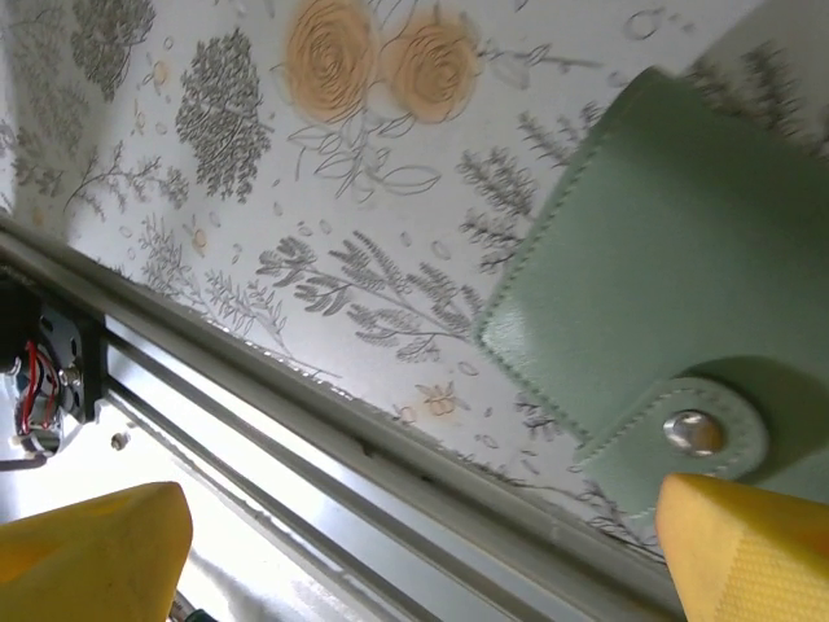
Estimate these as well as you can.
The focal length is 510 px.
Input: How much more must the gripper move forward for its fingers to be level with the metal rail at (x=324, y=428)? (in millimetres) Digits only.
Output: 95
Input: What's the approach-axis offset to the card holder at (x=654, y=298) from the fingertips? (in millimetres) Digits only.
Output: 27
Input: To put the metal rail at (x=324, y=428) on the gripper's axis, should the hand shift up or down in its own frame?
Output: down
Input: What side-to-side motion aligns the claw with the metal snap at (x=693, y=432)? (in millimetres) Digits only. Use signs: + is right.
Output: +54
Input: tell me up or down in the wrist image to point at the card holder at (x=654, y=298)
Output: up
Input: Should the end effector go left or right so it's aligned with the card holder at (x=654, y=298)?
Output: right
